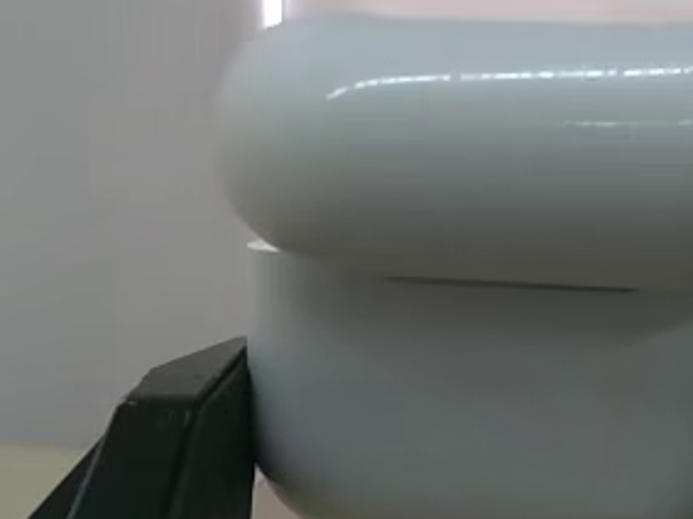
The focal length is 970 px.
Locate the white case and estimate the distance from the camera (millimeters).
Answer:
[520,390], 87 millimeters

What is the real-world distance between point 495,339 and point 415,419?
0.011 m

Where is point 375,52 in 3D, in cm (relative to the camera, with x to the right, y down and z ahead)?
(0.2, -1.6, 7.8)

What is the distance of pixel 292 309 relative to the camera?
90 mm

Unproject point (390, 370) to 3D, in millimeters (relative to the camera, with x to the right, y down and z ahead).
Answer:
(4, 10, 89)

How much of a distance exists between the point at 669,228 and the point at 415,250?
2.0 centimetres

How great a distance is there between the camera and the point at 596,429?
87mm

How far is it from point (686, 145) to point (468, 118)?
0.017 metres

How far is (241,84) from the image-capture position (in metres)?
0.081

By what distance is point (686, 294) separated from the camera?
83mm

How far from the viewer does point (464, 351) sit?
88mm

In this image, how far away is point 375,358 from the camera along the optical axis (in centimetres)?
8.9

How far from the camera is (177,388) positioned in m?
0.087

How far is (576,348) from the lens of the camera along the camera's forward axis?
0.281 feet
